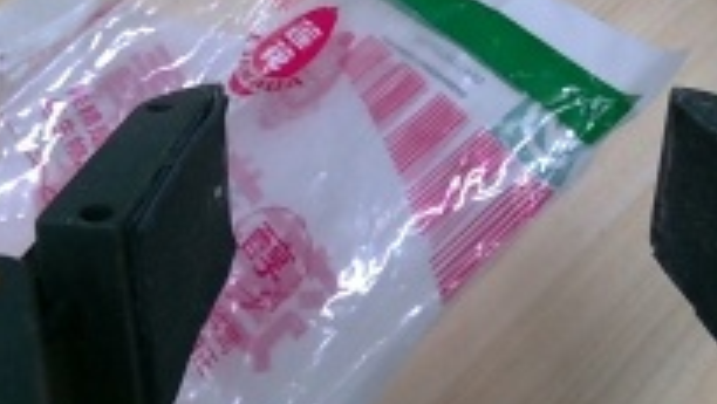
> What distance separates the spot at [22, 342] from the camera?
The depth is 6.6 cm.
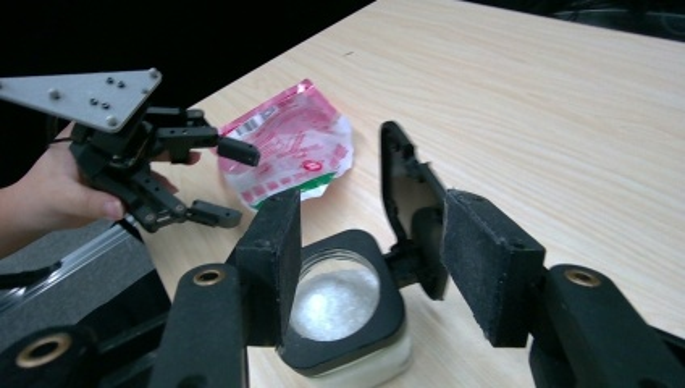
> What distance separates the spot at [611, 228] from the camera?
The depth is 27.6 cm.
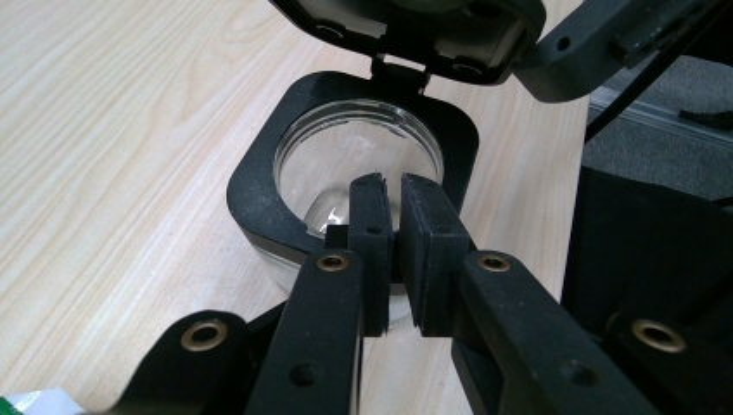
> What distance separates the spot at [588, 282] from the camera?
The depth is 30.0 cm.
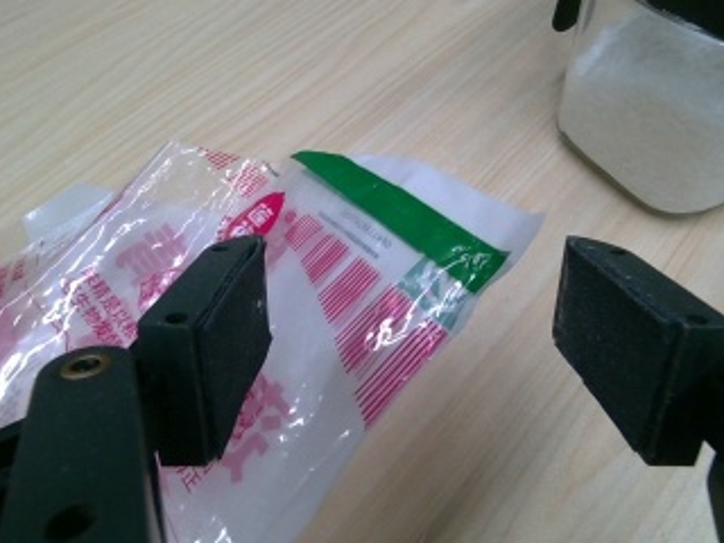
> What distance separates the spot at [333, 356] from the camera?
The depth is 11.7 cm.
